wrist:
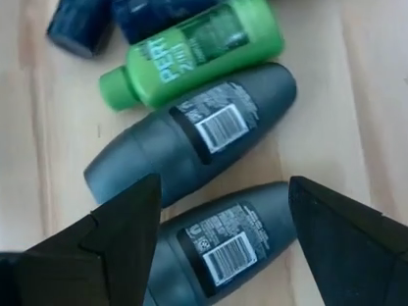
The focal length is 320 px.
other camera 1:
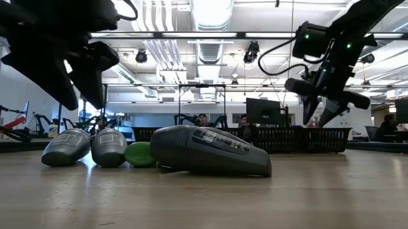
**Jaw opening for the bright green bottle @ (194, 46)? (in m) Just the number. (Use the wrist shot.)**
0.033

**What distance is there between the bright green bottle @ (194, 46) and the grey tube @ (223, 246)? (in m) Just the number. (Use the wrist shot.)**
0.095

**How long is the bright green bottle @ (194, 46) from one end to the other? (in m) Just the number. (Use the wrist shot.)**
0.096

